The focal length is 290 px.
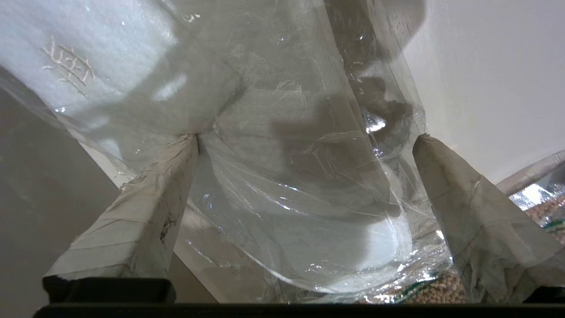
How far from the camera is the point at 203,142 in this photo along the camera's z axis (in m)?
0.281

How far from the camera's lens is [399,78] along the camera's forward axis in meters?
0.272

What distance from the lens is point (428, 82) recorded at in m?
0.336

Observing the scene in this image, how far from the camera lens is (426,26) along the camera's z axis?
0.310 meters

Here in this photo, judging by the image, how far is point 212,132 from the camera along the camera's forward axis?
0.276 m

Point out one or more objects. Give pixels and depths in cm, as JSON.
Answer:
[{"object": "wrapped slippers", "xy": [283, 177], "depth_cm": 24.2}]
